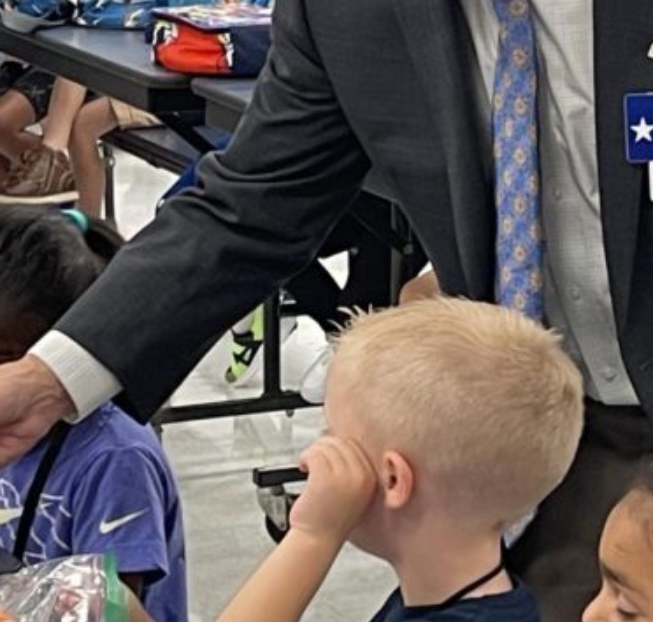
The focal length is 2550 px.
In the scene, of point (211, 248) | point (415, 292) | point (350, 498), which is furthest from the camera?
point (415, 292)

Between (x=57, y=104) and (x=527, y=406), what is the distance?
4601mm

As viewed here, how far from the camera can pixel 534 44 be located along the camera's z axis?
2.29m

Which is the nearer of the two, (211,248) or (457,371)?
(457,371)

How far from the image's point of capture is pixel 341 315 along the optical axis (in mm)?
5061

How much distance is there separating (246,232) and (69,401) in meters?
0.25

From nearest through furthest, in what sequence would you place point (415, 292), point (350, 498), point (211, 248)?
1. point (350, 498)
2. point (211, 248)
3. point (415, 292)

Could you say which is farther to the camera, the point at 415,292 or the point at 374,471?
the point at 415,292

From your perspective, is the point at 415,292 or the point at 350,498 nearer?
the point at 350,498

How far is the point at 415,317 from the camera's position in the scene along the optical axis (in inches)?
87.3

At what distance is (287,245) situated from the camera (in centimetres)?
262

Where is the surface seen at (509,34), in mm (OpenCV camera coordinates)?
(165, -248, 2281)

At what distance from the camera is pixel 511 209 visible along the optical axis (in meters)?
2.31

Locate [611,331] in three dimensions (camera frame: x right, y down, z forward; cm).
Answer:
(26, 2, 235)

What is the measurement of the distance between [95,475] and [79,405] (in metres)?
0.09

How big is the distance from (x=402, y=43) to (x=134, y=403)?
470mm

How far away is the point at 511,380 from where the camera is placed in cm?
217

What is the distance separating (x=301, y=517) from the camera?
215 cm

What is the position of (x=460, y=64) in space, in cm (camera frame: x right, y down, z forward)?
(12, -23, 233)

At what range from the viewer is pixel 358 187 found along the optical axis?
2.67 metres

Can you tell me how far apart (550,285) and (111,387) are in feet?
1.55

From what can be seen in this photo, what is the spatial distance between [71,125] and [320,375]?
1.98 meters

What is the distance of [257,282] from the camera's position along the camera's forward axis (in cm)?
262
